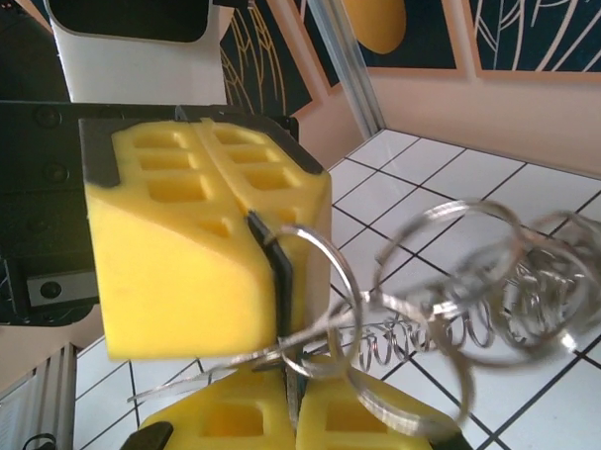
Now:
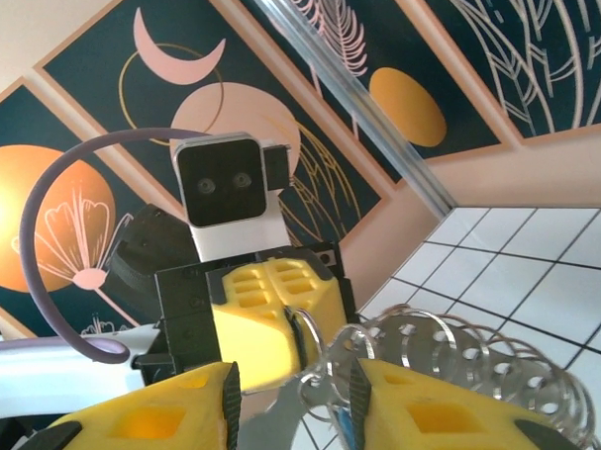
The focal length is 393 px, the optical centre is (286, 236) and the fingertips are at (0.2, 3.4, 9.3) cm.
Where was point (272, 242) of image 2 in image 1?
[203, 98]
